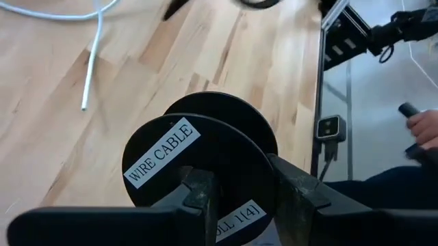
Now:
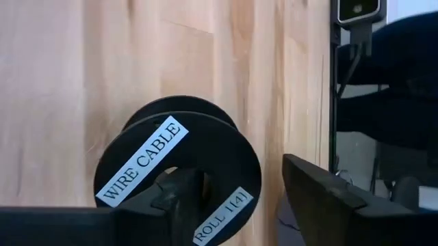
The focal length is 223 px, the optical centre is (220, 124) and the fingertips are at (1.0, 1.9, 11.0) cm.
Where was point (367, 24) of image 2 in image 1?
[334, 141]
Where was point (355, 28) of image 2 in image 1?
[328, 143]
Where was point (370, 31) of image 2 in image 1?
[336, 146]
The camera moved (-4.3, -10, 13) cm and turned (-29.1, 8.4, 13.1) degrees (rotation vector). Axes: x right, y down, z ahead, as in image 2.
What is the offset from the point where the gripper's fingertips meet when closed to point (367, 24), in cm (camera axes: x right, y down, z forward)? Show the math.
In image 1: (334, 141)
Lens distortion: small
With the camera's turn undone = (334, 141) rotated by (29.1, -8.4, -13.1) degrees = (294, -1)
Shift in x = 294 - 367 = -73 px
Pixels from centre = 294 - 220 = 74 px
Depth = (focal length · move right - pixels from centre · move ahead) / shift = (223 · (-4.3) - 74 · 13) / (-73) = (-958.9 - 962) / (-73) = -1920.9 / (-73) = 26.3 cm
Right of the camera ≈ 17.6 cm
Down from the camera ≈ -12.1 cm
From the fingertips = (right, down, depth) - fingertips = (17.6, -12.1, 26.3) - (1.0, 1.9, 11.0) = (16.6, -14.0, 15.3) cm
Between the fingers? no
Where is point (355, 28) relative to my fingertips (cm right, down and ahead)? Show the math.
In image 1: (328, 143)
Lens distortion: small
With the camera's turn undone = (328, 143) rotated by (29.1, -8.4, -13.1) degrees = (288, 3)
Shift in x = 288 - 355 = -67 px
Pixels from centre = 288 - 220 = 68 px
Depth = (focal length · move right - pixels from centre · move ahead) / shift = (223 · (-4.3) - 68 · 13) / (-67) = (-958.9 - 884) / (-67) = -1842.9 / (-67) = 27.5 cm
Right of the camera ≈ 17.0 cm
Down from the camera ≈ -12.1 cm
From the fingertips = (right, down, depth) - fingertips = (17.0, -12.1, 27.5) - (1.0, 1.9, 11.0) = (16.0, -14.0, 16.5) cm
Between the fingers? no
